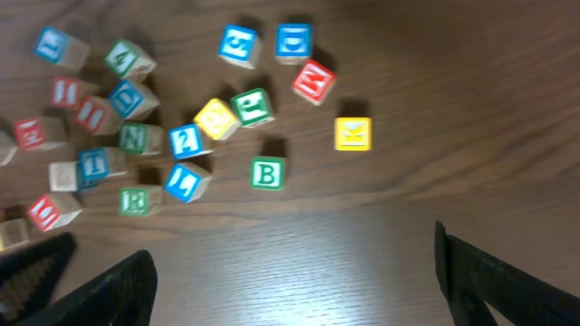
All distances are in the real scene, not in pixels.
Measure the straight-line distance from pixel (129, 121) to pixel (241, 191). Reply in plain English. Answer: The estimated distance from pixel (241, 191) to pixel (129, 121) is 14.9 centimetres.
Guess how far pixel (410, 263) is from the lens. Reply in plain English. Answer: In this image, the depth of pixel (410, 263) is roughly 30.0 centimetres.
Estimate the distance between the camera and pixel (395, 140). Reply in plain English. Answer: Pixel (395, 140) sits 29.6 centimetres from the camera.
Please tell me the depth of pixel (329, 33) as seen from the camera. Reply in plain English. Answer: The depth at pixel (329, 33) is 29.9 centimetres.
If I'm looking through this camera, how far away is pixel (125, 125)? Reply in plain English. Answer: From the viewpoint of this photo, pixel (125, 125) is 29.8 centimetres away.
